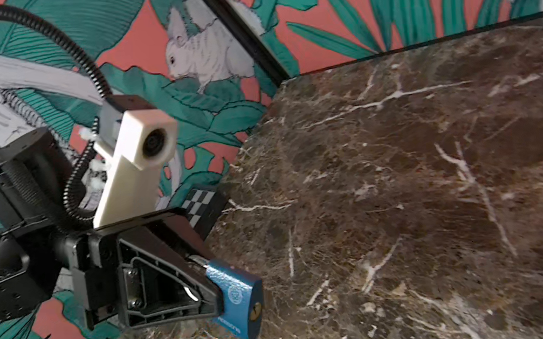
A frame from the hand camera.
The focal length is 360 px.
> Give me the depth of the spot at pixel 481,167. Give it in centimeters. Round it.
43 cm
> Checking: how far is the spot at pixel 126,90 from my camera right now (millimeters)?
753 mm
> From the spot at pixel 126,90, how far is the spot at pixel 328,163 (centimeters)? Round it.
45 cm
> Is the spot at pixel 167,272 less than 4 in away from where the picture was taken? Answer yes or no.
no
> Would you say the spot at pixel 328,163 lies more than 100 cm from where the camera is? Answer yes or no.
no
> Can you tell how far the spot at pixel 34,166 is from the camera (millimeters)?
245 mm
